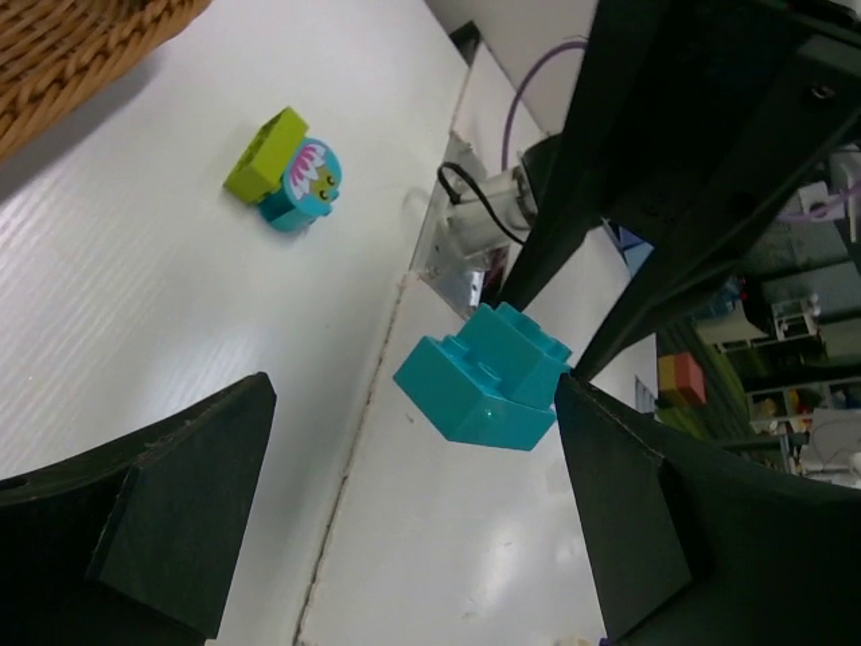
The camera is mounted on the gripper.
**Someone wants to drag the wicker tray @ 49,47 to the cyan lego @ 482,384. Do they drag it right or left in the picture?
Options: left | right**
right

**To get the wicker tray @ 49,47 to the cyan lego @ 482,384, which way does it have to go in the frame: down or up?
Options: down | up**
down

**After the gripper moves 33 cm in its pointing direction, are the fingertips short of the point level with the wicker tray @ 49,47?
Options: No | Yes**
No

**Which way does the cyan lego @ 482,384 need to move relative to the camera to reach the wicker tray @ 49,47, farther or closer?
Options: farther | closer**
farther

